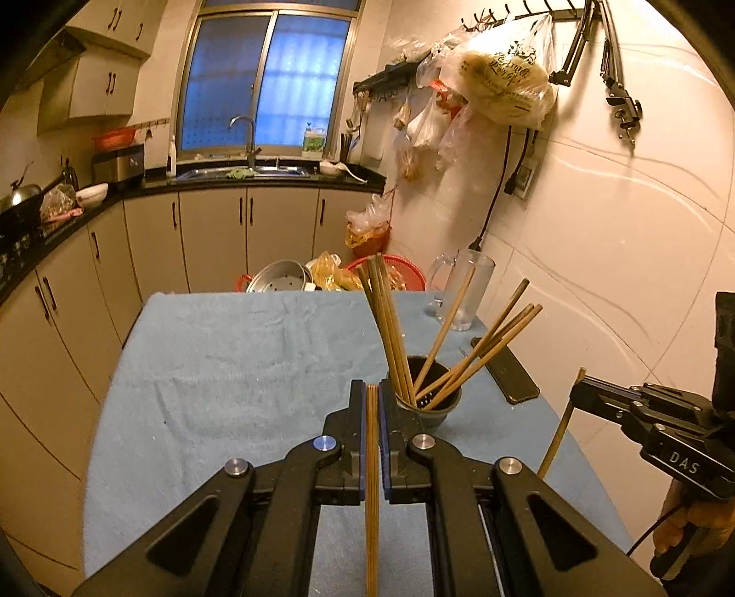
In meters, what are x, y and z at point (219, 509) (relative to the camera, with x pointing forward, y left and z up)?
(0.051, 0.037, -0.048)

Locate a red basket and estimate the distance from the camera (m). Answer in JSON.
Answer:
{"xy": [399, 275], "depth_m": 1.013}

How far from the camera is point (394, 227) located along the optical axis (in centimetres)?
129.6

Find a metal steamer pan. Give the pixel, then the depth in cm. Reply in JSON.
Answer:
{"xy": [280, 278], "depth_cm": 91.0}

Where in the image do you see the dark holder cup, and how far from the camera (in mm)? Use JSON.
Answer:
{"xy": [435, 418], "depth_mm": 260}

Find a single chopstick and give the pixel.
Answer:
[372, 481]

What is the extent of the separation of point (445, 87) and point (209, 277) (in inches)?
57.06

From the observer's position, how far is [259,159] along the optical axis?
60.10 inches

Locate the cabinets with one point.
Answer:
(69,321)

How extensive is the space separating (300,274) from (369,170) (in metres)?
1.042

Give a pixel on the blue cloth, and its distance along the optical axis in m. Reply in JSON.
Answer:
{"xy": [239, 367], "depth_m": 0.370}

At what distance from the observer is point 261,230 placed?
1.341 m

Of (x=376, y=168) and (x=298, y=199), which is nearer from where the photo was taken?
(x=298, y=199)

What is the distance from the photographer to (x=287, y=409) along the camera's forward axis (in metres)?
0.333

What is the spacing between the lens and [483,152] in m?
0.595

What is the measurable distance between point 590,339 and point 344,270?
788 mm

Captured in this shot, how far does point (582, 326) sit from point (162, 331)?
78.4 cm

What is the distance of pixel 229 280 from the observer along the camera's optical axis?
1.458 m

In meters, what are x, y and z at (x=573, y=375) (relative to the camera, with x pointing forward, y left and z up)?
(0.468, -0.433, -0.127)

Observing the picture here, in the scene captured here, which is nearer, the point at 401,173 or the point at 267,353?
the point at 267,353

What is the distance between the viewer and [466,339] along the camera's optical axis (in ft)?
1.754

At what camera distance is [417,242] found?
3.593 ft

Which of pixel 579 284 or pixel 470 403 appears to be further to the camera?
pixel 579 284
